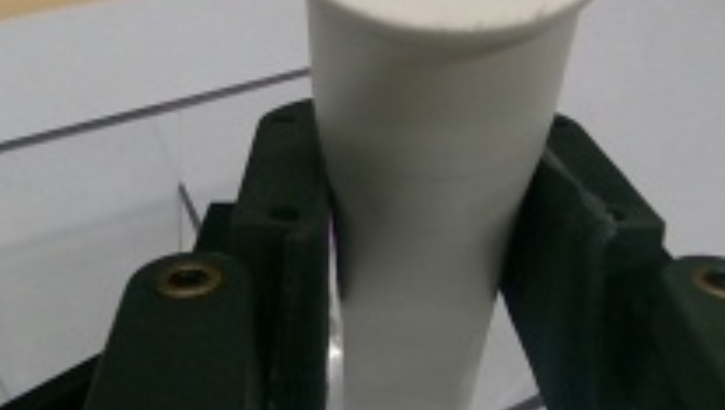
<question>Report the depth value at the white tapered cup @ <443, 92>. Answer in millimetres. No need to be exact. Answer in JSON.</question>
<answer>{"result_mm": 73}</answer>
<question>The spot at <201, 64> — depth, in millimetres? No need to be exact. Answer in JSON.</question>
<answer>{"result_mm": 256}</answer>
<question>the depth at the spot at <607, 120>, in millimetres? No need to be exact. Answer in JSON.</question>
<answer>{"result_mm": 273}</answer>
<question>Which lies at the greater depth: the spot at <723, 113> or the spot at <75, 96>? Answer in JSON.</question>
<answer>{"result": "spot at <723, 113>"}</answer>
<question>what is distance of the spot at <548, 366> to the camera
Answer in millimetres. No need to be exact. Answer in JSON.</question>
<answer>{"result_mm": 91}</answer>
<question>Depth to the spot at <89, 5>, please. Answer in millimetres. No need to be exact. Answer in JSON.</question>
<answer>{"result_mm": 262}</answer>
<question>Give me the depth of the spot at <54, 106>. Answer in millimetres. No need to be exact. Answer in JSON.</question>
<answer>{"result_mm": 237}</answer>
